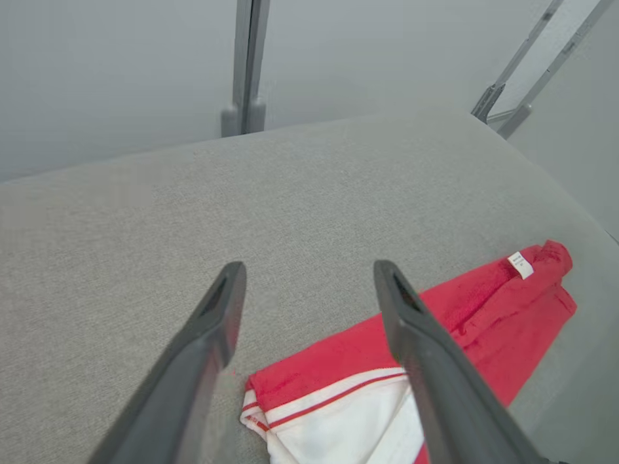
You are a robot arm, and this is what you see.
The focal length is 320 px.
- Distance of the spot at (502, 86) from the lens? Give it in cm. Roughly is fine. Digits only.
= 117
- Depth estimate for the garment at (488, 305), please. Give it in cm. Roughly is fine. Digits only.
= 34
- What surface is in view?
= It is a plain, grey, flat surface bordered by pale grey panels.
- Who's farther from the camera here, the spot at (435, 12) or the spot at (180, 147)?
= spot at (435, 12)
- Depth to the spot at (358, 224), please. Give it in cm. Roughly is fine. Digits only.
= 39
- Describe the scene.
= A red and white piece of fabric, probably a garment, lies on a plain grey surface. Two dark gripper fingers reach in from the bottom of the view. Pale grey panels and metal supports stand behind the surface.
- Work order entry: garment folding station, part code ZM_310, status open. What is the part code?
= The part code is ZM_310.
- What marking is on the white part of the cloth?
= It has a thin red stripe running along it, near the edge of the red section.
